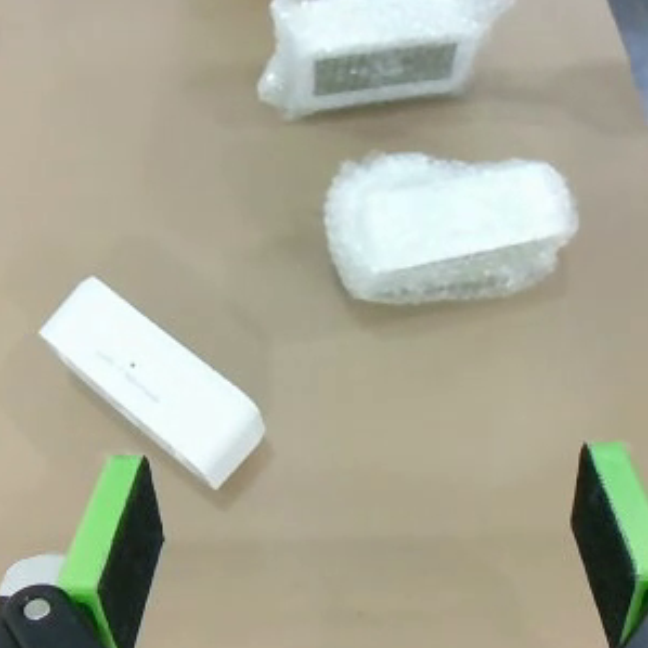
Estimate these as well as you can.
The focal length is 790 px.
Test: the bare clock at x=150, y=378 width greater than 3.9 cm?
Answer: yes
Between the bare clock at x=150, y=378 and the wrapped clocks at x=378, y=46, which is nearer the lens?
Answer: the bare clock
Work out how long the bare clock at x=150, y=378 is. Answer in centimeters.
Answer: about 13.8 cm
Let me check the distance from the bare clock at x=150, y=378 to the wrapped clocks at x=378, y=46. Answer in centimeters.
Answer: about 28.6 cm
